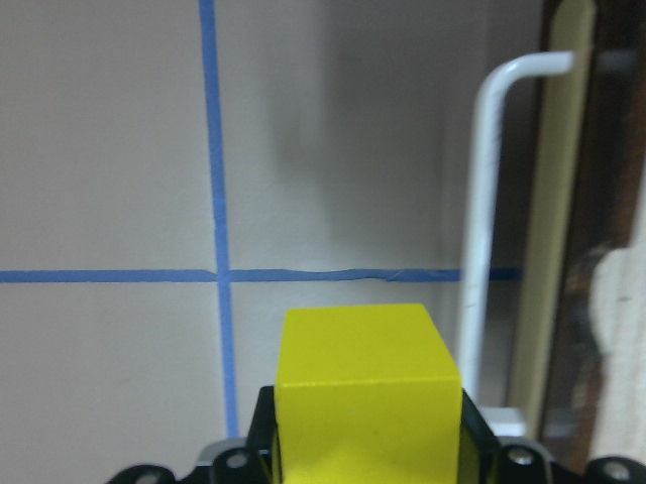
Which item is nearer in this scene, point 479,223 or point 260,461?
point 260,461

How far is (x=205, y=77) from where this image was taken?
1.058 ft

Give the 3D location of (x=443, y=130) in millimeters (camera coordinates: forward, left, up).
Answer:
(333, -84, 81)

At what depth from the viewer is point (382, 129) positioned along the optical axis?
1.090ft

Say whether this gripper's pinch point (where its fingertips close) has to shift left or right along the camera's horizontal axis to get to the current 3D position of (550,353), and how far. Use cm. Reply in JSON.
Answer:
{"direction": "right", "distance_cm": 8.6}

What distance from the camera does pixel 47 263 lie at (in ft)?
1.18

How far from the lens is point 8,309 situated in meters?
0.37

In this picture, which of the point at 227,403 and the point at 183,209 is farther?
the point at 227,403

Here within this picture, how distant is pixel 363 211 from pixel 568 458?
208 mm

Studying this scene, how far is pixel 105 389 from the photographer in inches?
15.26

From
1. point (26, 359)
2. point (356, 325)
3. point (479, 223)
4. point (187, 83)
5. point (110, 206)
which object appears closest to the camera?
point (356, 325)

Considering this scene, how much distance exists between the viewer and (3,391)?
388 millimetres

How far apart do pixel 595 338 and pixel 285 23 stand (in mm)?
263

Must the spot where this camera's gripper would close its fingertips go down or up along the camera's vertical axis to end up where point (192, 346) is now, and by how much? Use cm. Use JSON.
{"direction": "down", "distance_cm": 2.5}

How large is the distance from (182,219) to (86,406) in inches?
7.35

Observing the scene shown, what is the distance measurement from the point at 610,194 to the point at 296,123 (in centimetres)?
22.0

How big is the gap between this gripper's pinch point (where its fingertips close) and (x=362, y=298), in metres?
0.21

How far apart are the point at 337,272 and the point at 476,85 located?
167 mm

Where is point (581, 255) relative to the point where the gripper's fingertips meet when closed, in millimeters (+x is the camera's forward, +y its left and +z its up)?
(16, -84, 53)

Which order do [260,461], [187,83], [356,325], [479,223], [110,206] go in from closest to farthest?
[260,461], [356,325], [479,223], [187,83], [110,206]

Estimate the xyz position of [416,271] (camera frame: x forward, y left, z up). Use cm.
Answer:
(36.1, -7.0, -2.1)

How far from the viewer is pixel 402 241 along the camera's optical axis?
35.4 cm

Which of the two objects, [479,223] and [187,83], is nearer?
[479,223]

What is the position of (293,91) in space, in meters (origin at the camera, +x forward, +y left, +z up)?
(0.325, 0.023, 0.106)

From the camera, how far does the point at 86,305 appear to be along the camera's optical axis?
0.37 meters

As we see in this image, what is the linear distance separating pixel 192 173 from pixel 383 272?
0.526 feet

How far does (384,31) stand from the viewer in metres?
0.32
